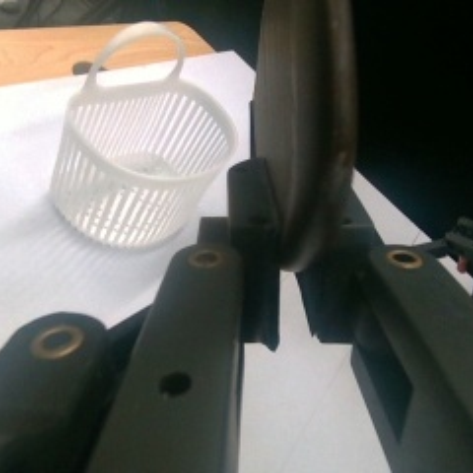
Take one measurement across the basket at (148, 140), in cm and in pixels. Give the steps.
Physical size ≈ 14.9 cm
Opposite edges: (82, 232), (180, 80)
Size in pixels = sqrt((180 - 82)^2 + (232 - 80)^2) = 181 px
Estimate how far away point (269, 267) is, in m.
0.09
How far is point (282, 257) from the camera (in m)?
0.09
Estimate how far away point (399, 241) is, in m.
0.57
